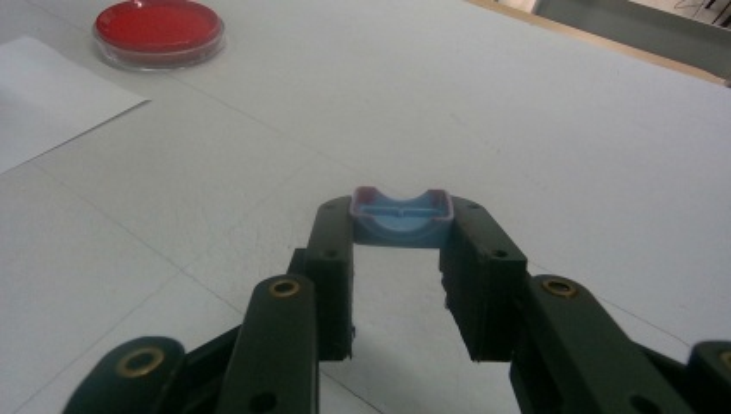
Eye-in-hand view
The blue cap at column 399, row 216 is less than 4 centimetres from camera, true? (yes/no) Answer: no
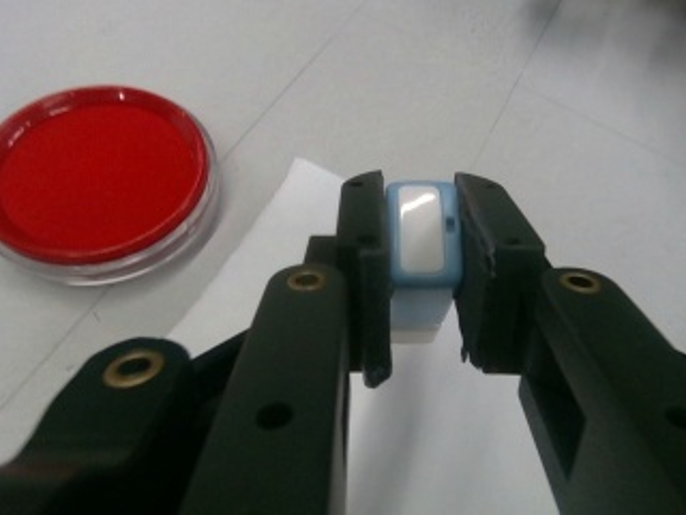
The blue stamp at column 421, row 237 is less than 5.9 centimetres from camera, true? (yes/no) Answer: no
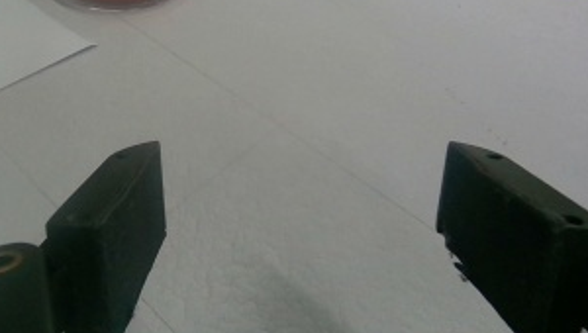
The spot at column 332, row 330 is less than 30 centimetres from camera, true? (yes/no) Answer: yes
